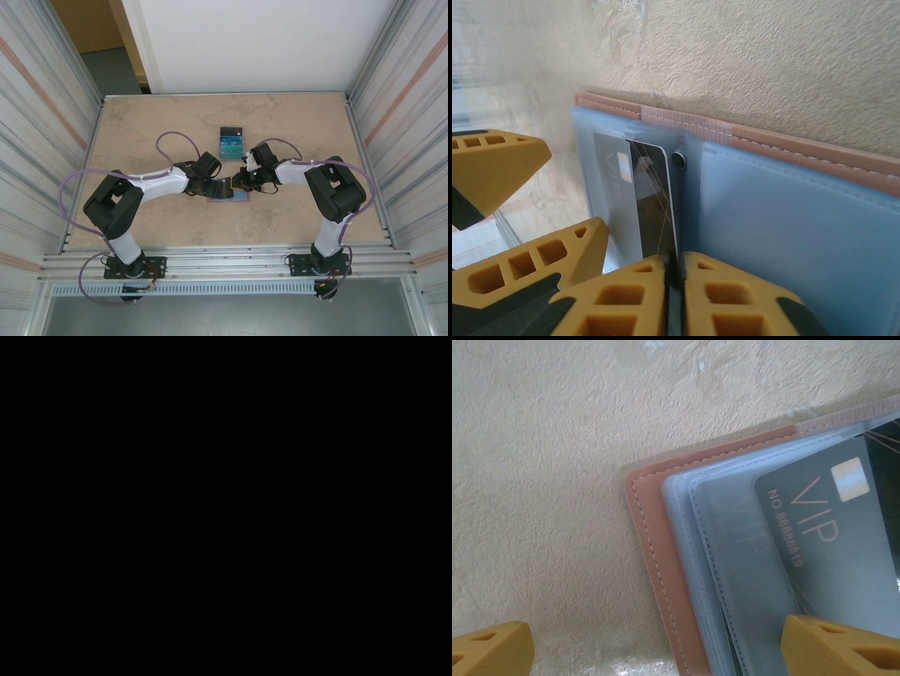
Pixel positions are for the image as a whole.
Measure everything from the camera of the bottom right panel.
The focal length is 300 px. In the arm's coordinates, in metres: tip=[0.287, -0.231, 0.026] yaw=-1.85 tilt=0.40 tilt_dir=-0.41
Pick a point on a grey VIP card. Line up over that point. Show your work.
Grey VIP card: pixel (823, 547)
Spot straight below the gripper: (652, 617)
Gap right in the picture ≈ 0.052 m
Gap up in the picture ≈ 0.028 m
Picture right, in the arm's axes = (cos(yaw), sin(yaw)) = (cos(-1.85), sin(-1.85)) = (-0.276, -0.961)
Picture up, in the arm's axes = (-sin(yaw), cos(yaw)) = (0.961, -0.276)
Move = gap right × picture right + gap up × picture up = 0.052 × (-0.276, -0.961) + 0.028 × (0.961, -0.276) = (0.013, -0.058) m
Goal = tip + move = (0.287, -0.231) + (0.013, -0.058) = (0.300, -0.289) m
Distance to move = √(0.013² + (-0.058)²) = 0.059 m
Lined up to begin with (within 0.02 m)? 0.059 ≥ 0.02, so no
